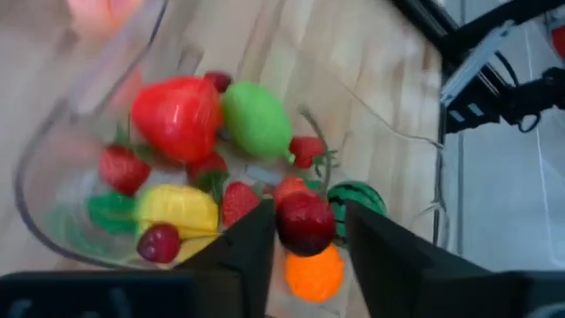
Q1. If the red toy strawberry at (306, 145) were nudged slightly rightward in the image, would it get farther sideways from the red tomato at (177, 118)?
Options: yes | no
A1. yes

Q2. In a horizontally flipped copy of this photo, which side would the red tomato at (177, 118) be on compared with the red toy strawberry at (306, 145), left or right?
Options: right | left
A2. right

